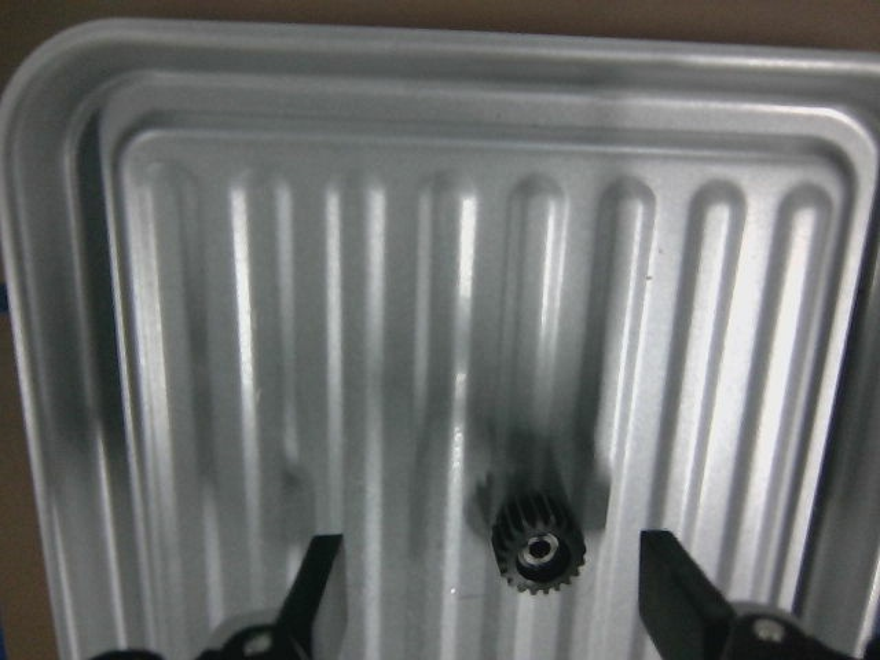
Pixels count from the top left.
> The gripper should point straight at the small black toothed bearing gear. How far must it move in each in-plane direction? Tell me briefly.
Translate 12 millimeters right and 6 millimeters up.
> The gripper should point straight at the ribbed metal tray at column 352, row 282. How far must it move in each in-plane direction? Tell me briefly.
Translate 32 millimeters left and 70 millimeters up.
> distance camera the ribbed metal tray
Tell me briefly.
The camera is 145 millimeters from the ribbed metal tray.
